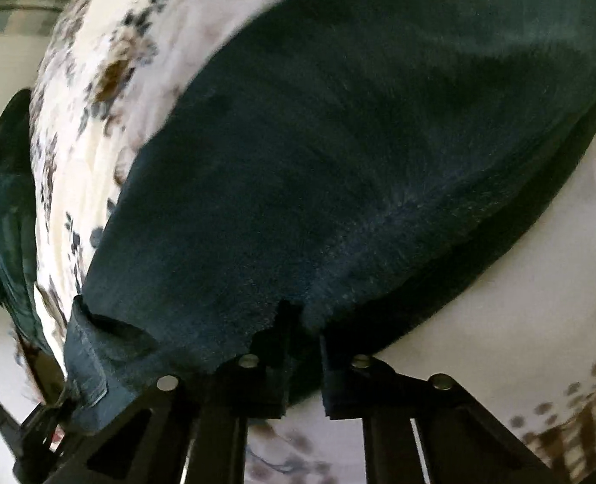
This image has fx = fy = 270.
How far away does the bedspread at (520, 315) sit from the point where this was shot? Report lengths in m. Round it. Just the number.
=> 0.08
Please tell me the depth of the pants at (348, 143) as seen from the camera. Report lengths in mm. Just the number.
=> 101
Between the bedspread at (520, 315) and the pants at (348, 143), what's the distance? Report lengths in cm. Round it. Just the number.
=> 11
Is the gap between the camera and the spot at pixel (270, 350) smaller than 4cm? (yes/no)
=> No
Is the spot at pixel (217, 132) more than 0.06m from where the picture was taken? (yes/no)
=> Yes
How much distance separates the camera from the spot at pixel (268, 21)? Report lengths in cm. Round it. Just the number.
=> 11
